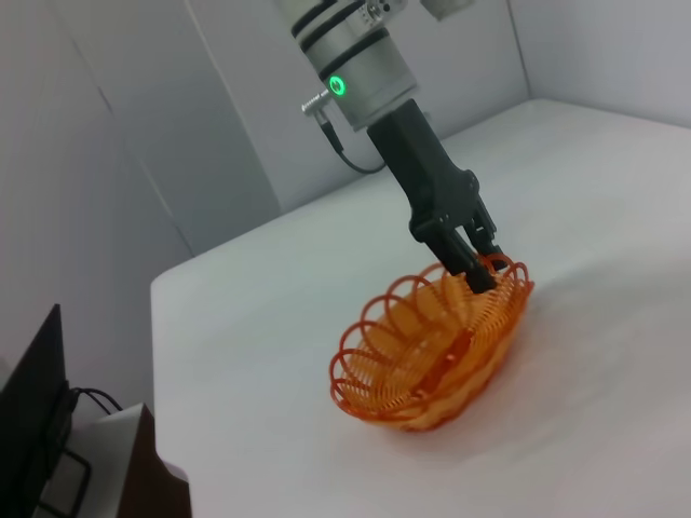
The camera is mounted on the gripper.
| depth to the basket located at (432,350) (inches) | 19.9 |
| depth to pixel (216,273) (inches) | 32.3 |
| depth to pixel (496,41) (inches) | 35.3 |
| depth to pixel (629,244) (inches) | 21.2 |
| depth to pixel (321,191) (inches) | 35.9 |
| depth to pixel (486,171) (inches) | 30.9 |
